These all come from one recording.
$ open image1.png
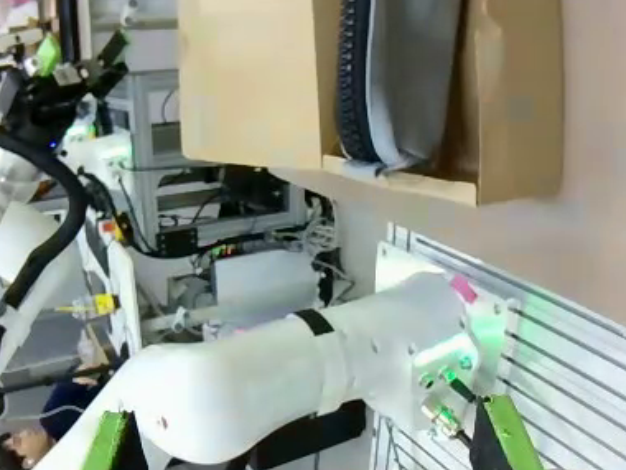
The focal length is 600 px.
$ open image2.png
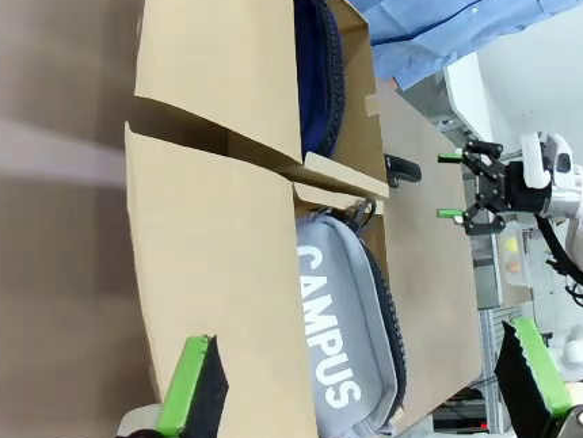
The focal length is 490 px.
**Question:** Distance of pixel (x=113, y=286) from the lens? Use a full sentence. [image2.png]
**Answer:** The range from the camera to pixel (x=113, y=286) is 33.6 centimetres.

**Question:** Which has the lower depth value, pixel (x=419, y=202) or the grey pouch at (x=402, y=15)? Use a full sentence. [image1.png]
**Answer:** In the comparison between pixel (x=419, y=202) and the grey pouch at (x=402, y=15), the closer to the camera is the grey pouch at (x=402, y=15).

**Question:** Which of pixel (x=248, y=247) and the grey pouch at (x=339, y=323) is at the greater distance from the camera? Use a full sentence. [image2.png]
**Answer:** For pixel (x=248, y=247) versus the grey pouch at (x=339, y=323), the deeper object is the grey pouch at (x=339, y=323).

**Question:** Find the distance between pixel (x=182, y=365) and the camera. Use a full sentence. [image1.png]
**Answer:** Pixel (x=182, y=365) sits 53.6 centimetres from the camera.

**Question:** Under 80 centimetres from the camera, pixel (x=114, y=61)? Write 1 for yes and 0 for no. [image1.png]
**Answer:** 1

